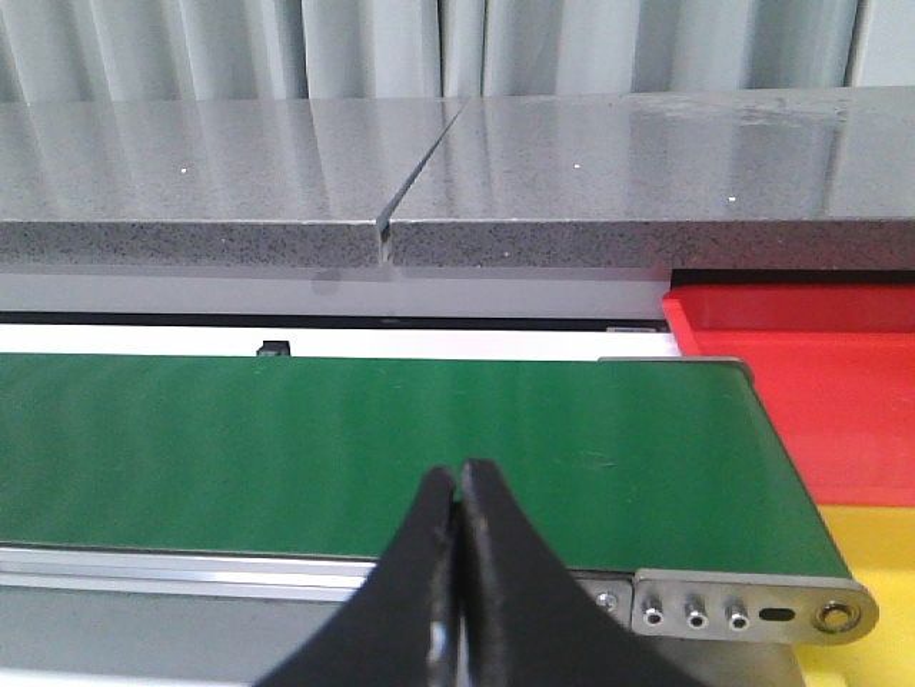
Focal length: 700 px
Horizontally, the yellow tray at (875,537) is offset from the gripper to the right.
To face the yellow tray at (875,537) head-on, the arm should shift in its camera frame down.
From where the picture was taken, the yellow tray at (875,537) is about 33.3 cm away.
